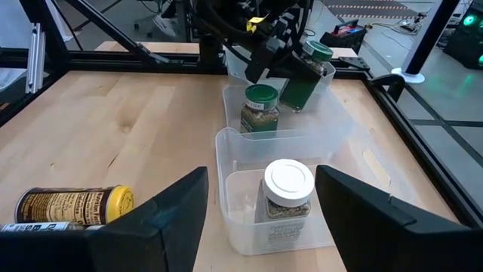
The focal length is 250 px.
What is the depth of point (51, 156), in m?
0.38
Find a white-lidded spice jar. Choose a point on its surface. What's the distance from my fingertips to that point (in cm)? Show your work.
Where the fingertips would meet: at (266, 178), depth ≈ 10.9 cm
White-lidded spice jar: at (287, 183), depth ≈ 21.7 cm
Ahead = object depth − fingertip depth = 21.7 − 10.9 = 10.8 cm
Right of the fingertips ≈ 2.9 cm
Down from the fingertips ≈ 2.3 cm
Straight-line distance = √(ahead² + right² + down²) = √(10.8² + 2.9² + 2.3²) = 11.4 cm
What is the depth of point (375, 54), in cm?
305.7
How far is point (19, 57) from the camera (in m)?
0.65
